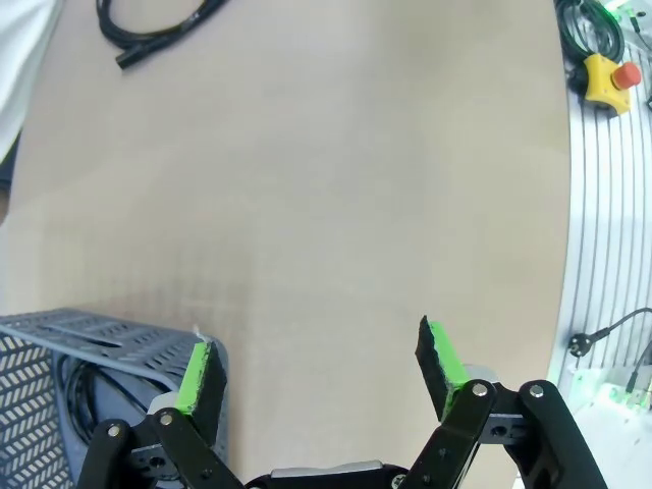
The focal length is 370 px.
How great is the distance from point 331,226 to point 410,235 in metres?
0.067

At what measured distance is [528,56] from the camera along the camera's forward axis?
308 millimetres

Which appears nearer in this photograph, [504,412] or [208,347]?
[504,412]

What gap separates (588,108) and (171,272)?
622 mm

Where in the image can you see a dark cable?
(87, 391)

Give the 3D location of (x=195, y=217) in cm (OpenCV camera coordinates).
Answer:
(-11.5, -2.8, 31.0)

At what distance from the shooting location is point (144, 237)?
1.016 feet

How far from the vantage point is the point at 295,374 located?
1.022 ft

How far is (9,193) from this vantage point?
31.5cm

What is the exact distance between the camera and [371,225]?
1.017ft

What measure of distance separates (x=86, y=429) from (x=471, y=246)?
16.73 inches

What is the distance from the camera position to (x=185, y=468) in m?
0.073

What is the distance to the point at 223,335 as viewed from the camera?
1.020 feet

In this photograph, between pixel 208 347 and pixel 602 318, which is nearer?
pixel 208 347

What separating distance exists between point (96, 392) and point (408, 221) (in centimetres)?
35.0

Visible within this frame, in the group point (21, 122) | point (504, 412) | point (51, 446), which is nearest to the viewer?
point (504, 412)

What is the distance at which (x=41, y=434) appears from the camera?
0.271m

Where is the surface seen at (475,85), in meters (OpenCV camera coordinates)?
(0.142, -0.157, 0.309)
